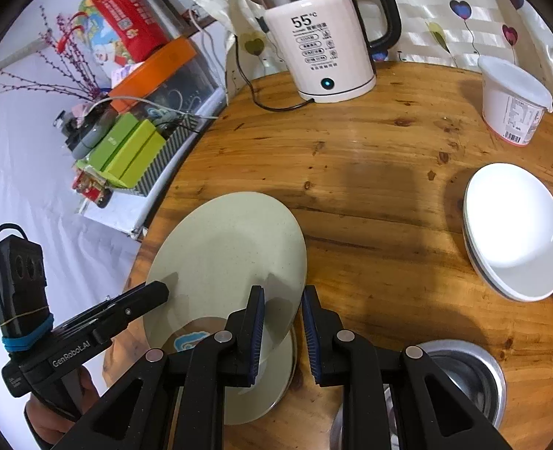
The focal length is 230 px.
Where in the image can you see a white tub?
(512,98)

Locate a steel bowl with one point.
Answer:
[468, 375]

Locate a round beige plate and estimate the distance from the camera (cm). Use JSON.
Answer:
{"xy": [229, 249], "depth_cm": 16.3}

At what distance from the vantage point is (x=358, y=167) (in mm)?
239

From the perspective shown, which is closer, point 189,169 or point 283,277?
point 283,277

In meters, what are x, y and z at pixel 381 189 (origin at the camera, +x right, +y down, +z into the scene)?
(0.108, -0.037, 0.214)

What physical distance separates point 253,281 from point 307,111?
29.7cm

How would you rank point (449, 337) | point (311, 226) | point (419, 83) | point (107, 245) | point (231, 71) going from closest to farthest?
point (449, 337) → point (311, 226) → point (419, 83) → point (231, 71) → point (107, 245)

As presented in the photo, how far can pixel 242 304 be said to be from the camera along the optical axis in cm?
13.9

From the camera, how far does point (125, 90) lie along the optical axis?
15.38 inches

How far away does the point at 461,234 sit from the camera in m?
0.157

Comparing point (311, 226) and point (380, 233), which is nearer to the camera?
point (380, 233)

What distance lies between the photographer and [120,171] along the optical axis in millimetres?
399

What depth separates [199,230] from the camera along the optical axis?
0.600 feet

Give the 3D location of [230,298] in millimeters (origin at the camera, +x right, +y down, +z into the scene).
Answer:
(-31, 49, 145)

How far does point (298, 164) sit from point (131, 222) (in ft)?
1.225

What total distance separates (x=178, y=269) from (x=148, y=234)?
0.765 feet

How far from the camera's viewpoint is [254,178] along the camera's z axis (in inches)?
11.80

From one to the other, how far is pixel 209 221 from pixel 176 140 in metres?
0.381

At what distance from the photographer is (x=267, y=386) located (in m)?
0.147

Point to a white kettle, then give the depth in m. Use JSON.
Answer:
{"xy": [324, 47], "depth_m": 0.238}
